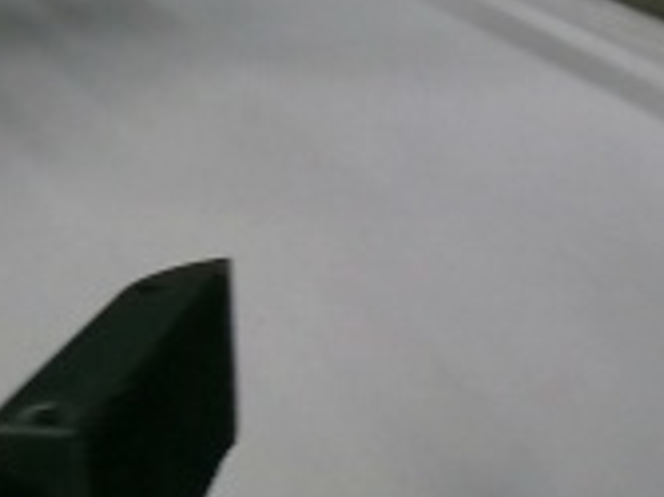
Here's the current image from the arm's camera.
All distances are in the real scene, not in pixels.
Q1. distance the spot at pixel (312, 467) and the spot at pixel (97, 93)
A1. ~0.161 m

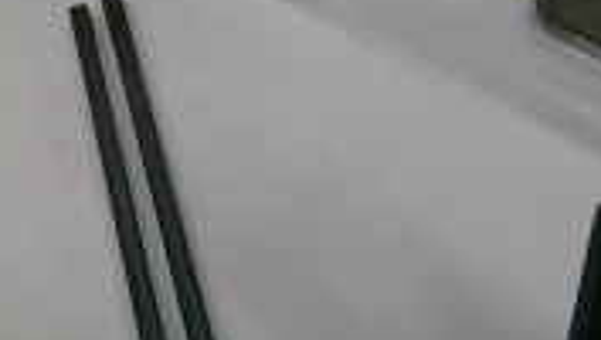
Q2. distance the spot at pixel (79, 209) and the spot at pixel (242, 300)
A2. ~0.046 m

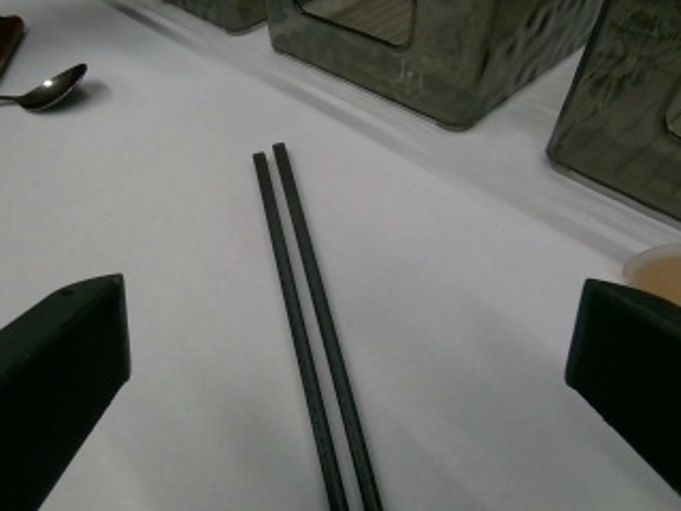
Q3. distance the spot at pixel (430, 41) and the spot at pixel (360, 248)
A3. ~0.101 m

